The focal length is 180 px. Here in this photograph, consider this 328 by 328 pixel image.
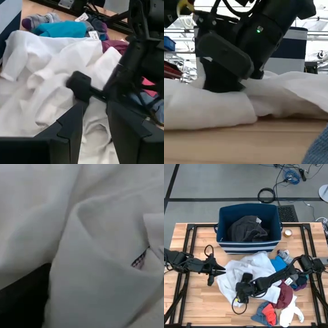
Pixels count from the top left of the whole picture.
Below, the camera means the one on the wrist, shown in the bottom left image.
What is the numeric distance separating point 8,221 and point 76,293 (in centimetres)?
5.7

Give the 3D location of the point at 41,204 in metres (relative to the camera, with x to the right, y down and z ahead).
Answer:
(-0.021, -0.022, 0.098)

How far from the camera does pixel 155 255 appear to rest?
0.282ft

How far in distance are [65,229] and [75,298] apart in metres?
0.032

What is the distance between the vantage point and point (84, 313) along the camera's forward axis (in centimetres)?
7.9

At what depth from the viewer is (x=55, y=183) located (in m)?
0.098

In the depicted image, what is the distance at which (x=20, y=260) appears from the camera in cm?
9.2

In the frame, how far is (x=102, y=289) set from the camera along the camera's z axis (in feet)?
0.253

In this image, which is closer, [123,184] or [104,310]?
[104,310]

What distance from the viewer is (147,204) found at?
0.092 m

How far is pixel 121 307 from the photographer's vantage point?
0.249ft

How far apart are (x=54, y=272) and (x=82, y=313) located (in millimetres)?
23

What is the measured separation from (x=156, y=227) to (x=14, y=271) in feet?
0.239

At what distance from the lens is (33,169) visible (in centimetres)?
10.7

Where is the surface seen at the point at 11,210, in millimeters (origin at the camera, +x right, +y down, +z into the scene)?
(-39, -20, 106)

